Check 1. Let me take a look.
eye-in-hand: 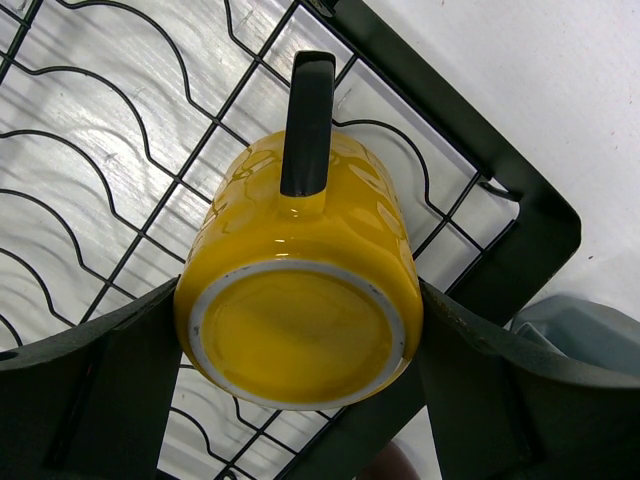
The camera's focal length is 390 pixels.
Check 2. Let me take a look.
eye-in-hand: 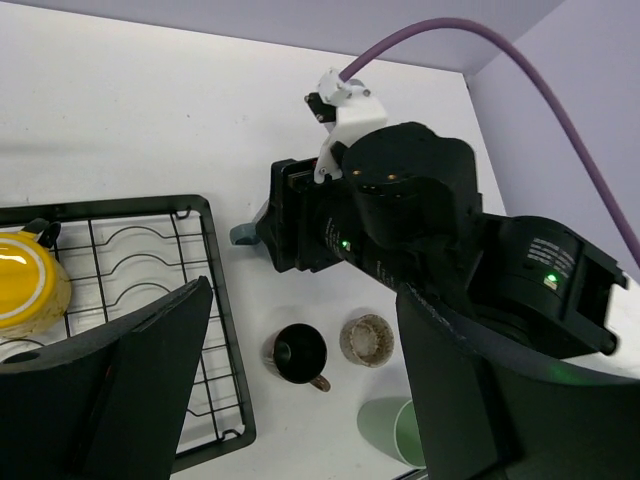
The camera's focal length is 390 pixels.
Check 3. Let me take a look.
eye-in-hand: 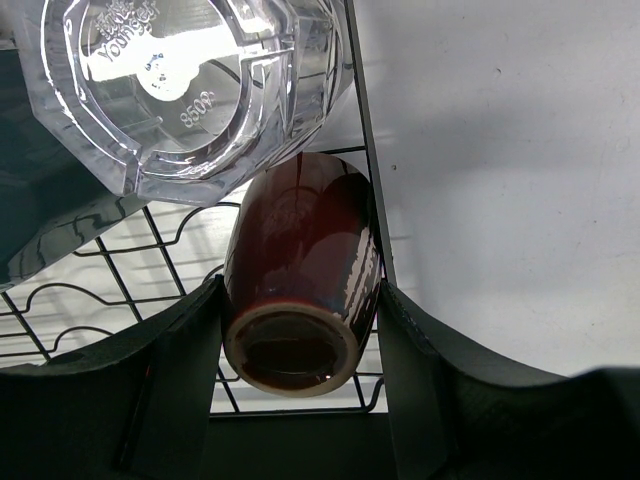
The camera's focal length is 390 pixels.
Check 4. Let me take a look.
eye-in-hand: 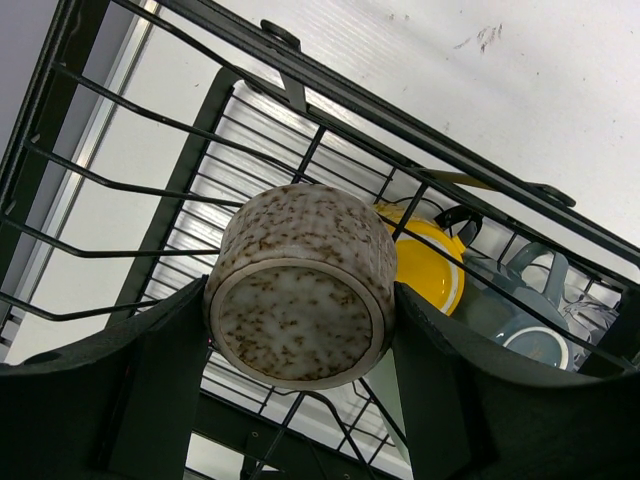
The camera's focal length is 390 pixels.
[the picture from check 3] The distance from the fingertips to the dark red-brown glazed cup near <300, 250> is 3.0 centimetres.
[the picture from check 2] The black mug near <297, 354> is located 37.0 centimetres from the end effector's fingertips.
